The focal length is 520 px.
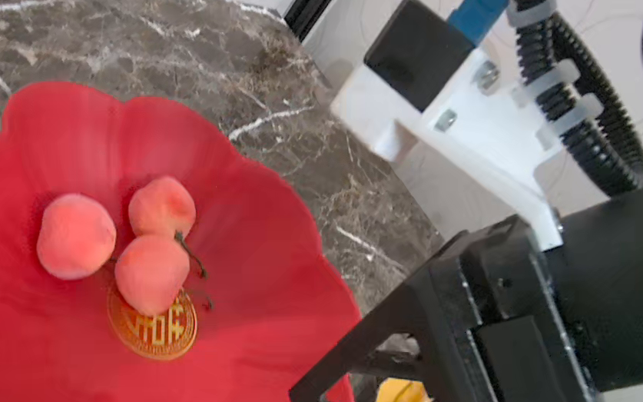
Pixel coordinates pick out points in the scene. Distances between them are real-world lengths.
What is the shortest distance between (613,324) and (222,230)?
0.823 ft

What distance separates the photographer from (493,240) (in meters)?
0.169

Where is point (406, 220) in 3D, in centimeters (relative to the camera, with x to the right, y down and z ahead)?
(8.8, 2.4, 59.9)

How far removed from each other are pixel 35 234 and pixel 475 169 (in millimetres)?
226

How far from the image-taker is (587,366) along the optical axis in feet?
0.569

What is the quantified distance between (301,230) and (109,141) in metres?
0.140

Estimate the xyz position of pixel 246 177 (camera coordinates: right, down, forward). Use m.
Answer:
(-0.056, -0.015, 0.368)

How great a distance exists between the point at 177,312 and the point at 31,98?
14.2 cm

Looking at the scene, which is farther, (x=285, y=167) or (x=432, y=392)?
(x=285, y=167)

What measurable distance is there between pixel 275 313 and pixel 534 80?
0.697 feet

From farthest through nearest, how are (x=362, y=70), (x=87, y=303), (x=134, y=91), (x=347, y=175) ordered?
1. (x=347, y=175)
2. (x=134, y=91)
3. (x=87, y=303)
4. (x=362, y=70)

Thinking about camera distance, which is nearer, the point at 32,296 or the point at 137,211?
the point at 32,296

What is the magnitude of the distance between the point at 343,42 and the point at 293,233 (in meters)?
0.454

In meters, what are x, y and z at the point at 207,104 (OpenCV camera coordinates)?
(-0.109, -0.081, 0.480)

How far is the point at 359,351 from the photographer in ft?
0.606

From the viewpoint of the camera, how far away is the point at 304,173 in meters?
0.518

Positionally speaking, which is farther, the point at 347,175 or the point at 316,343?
the point at 347,175

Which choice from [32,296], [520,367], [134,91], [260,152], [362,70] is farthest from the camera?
[260,152]

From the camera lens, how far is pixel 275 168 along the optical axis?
0.490 metres

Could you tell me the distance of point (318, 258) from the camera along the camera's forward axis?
0.360 metres

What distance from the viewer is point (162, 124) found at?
34.5 centimetres

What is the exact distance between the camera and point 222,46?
0.564 m

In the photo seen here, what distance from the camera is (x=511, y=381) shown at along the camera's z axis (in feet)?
0.513
